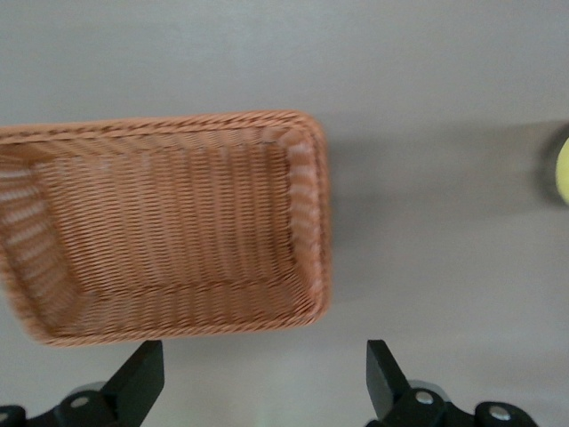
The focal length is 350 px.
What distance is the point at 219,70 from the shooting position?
35.5 centimetres

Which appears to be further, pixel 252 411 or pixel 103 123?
pixel 252 411

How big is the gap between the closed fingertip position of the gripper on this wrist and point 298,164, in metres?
0.24

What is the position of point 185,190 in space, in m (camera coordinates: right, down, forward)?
(-0.115, -0.030, 0.390)

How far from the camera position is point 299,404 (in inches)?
20.47

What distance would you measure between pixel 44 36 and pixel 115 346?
372mm

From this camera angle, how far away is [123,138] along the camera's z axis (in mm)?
327

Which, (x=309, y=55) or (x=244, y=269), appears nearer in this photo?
(x=309, y=55)

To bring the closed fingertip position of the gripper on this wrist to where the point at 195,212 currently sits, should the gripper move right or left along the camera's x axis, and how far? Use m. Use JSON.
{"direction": "left", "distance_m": 0.097}

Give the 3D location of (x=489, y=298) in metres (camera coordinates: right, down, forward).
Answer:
(0.284, 0.114, 0.479)

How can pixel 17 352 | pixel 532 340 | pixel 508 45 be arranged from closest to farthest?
1. pixel 508 45
2. pixel 17 352
3. pixel 532 340

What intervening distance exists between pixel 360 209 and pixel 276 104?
0.520 ft

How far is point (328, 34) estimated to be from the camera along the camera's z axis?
0.35 metres

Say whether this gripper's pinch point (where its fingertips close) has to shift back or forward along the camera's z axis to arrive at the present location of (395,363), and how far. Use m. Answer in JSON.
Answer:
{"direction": "back", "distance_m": 0.037}

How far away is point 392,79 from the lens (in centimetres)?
37.0

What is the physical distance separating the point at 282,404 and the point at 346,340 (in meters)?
0.14

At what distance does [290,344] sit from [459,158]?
32.7 cm

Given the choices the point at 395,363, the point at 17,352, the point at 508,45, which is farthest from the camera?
the point at 17,352

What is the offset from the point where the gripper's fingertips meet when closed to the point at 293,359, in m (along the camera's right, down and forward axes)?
(0.020, 0.141, 0.326)

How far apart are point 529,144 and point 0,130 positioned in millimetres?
554

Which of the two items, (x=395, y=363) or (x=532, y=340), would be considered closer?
(x=395, y=363)

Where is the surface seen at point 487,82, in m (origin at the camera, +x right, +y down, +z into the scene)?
(0.222, -0.150, 0.378)

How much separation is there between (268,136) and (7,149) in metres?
0.25

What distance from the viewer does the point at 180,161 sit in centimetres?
37.7

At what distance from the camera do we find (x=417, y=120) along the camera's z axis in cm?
38.7

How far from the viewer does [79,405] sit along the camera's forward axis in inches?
3.97

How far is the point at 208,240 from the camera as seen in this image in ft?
1.35
